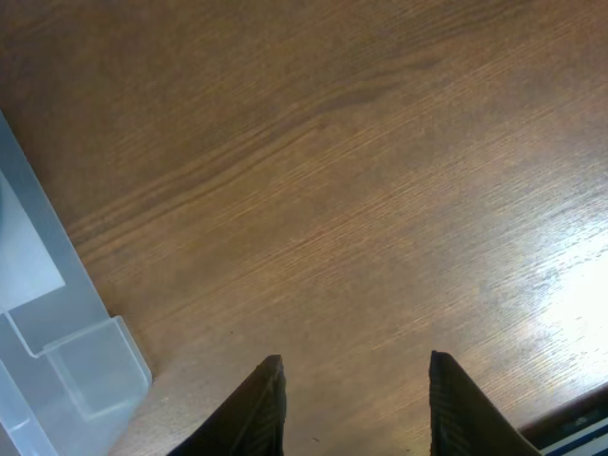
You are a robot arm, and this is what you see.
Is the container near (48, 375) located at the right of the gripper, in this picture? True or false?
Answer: False
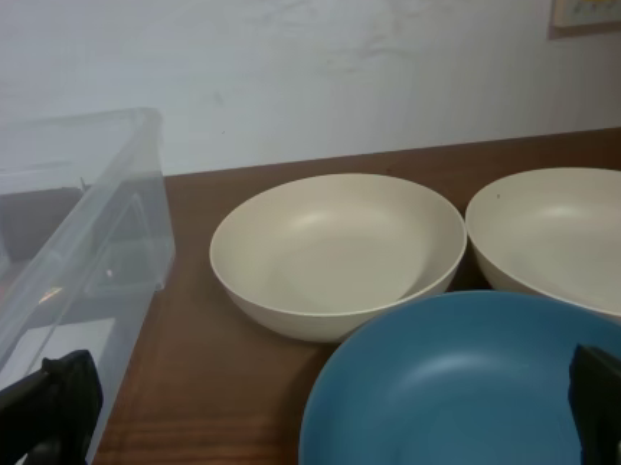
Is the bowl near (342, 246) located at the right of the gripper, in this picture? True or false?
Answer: True
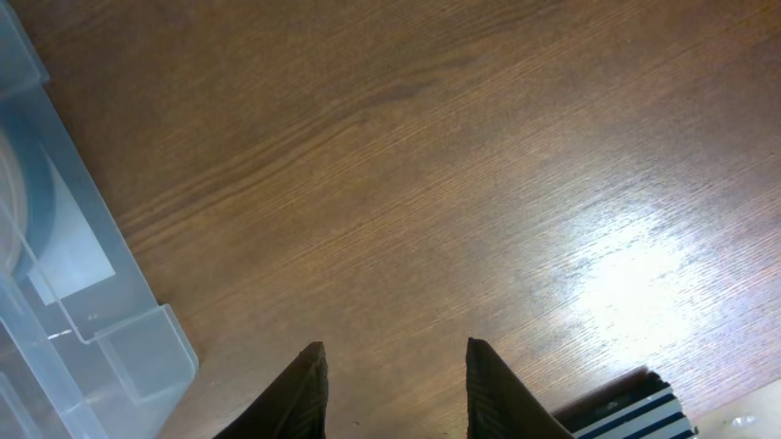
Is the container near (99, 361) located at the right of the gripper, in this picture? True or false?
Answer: False
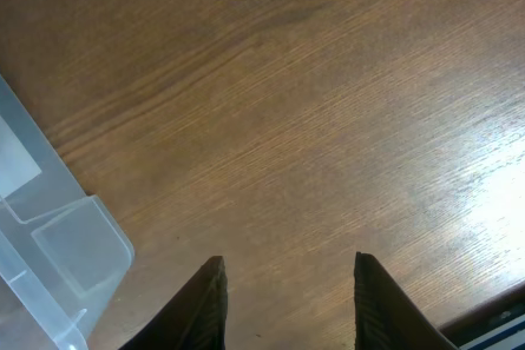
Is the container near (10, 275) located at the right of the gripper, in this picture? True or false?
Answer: False
